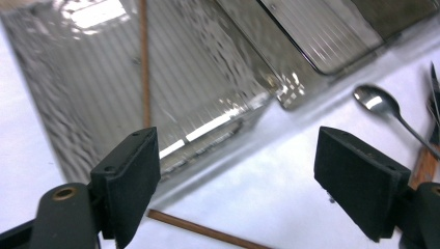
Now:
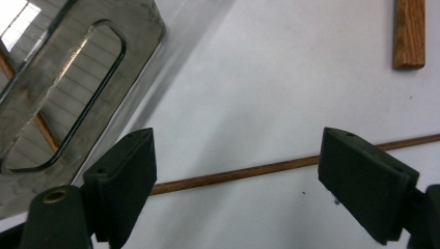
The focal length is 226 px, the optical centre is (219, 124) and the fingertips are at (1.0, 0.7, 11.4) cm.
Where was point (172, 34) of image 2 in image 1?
[258, 128]
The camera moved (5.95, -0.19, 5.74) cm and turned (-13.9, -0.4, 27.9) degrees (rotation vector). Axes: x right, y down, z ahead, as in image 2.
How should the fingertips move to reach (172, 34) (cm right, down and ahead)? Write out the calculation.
Same point in image 1: (258, 128)
Lens distortion: small
Without the rotation = (258, 128) rotated by (13.9, 0.4, -27.9) degrees = (245, 54)
Disparity in x = 245 - 172 = 73 px
Pixels from centre = 245 - 219 = 26 px
Depth = (focal length * move right - pixels from centre * move ahead) / disparity = (226 * 5.95 - 26 * 5.74) / 73 = (1344.7 - 149.24) / 73 = 1195.46 / 73 = 16.4 cm
Right of the camera = (x - centre x) * depth / focal length = (172 - 219) * 16.4 / 226 = -3.4 cm
Down from the camera = (y - centre y) * depth / focal length = (34 - 124) * 16.4 / 226 = -6.5 cm
Offset = (right, down, depth) - fingertips = (-3.4, -6.5, 16.4) - (1.0, 0.7, 11.4) = (-4.4, -7.2, 5.0) cm
Between the fingers? no
